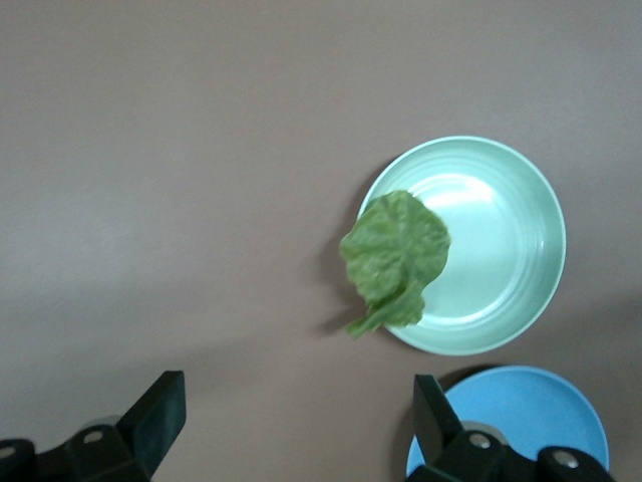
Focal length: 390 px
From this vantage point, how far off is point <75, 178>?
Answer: Approximately 14 in.
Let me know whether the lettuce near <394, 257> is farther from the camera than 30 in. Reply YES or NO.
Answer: NO
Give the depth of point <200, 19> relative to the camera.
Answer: It's about 14 in away.
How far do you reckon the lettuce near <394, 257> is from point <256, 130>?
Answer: Roughly 7 in in a straight line.
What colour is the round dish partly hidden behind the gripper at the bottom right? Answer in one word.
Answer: Blue
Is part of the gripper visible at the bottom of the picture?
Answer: Yes, black gripper parts are visible along the bottom edge.
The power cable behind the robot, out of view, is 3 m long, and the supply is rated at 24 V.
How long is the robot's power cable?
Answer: The power cable is 3 m long.
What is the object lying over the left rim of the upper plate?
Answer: A lettuce leaf
